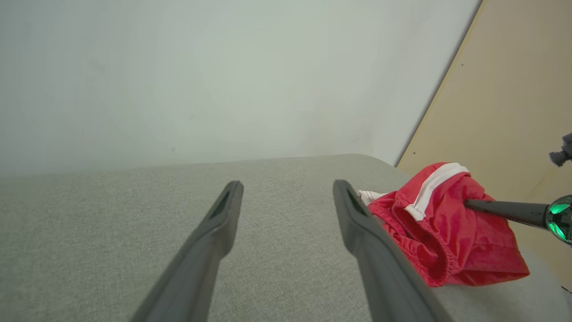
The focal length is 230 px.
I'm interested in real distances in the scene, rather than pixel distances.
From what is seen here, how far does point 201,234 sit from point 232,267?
5.40 inches

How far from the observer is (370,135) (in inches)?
42.79

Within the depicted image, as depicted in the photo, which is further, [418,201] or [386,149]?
[386,149]

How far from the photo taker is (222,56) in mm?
526

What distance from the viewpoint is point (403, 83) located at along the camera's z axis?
1.038m

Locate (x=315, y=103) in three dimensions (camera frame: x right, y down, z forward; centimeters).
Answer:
(10.1, -19.6, 77.7)

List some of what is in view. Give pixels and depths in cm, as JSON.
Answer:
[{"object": "garment", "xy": [444, 223], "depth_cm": 26.1}]

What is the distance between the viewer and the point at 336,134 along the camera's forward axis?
3.052 feet

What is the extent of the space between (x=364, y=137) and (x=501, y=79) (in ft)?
2.110

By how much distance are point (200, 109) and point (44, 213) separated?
0.403 meters

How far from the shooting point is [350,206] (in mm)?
85

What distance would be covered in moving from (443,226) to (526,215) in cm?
7.7

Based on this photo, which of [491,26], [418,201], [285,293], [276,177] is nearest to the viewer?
[285,293]

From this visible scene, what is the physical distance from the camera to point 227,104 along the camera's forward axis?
1.945ft

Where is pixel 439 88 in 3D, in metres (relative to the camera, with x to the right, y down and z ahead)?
(0.823, -0.392, 1.212)

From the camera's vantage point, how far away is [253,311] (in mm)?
166

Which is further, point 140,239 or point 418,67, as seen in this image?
point 418,67

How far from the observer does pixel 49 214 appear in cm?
19.3
